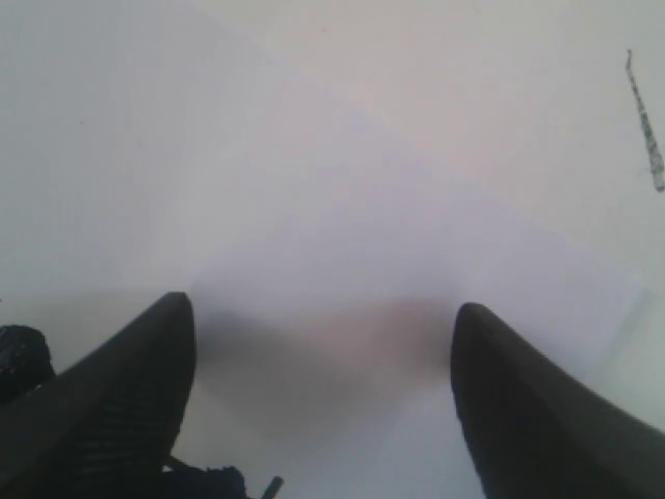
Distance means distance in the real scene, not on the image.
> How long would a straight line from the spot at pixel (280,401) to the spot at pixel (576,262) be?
Just about 8.1 cm.
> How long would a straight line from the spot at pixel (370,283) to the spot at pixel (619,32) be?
Just about 8.6 cm.
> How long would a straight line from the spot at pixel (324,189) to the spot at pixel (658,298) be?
Just about 8.8 cm.
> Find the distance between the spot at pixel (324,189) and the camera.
Estimated at 12.5 cm.
